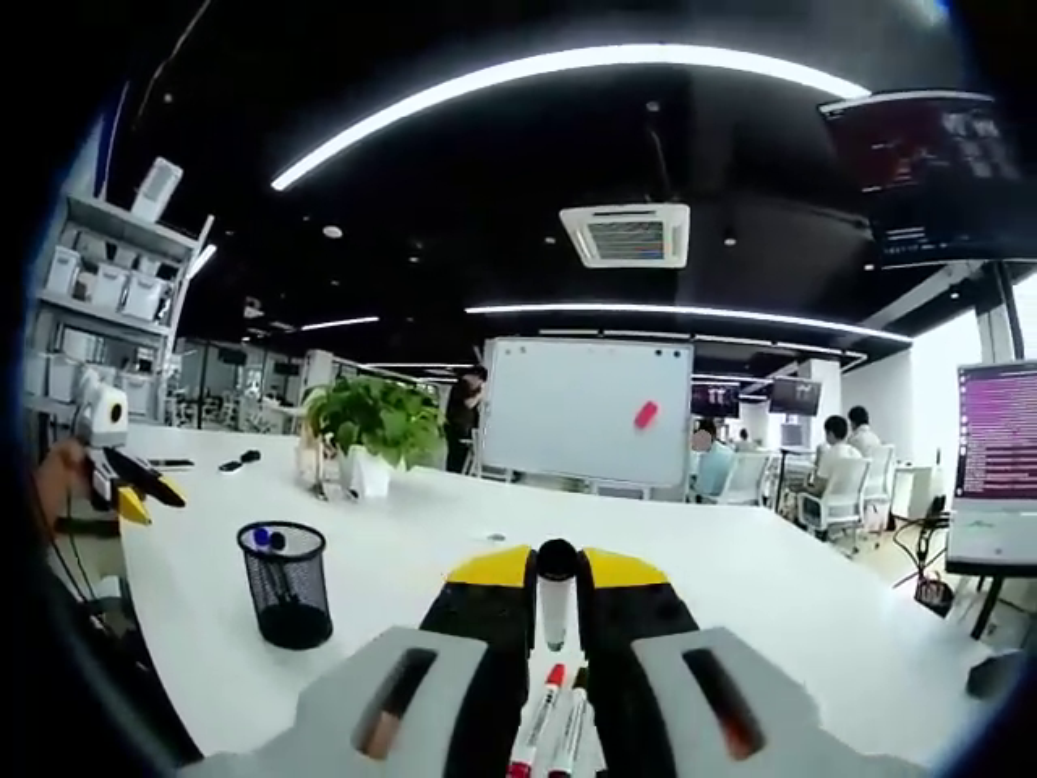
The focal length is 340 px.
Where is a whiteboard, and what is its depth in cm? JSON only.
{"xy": [563, 401], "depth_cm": 148.3}
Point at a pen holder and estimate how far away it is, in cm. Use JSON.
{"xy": [282, 551], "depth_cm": 18.7}
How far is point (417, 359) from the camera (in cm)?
518.8
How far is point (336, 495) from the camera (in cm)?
68.4
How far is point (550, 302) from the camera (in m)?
4.27
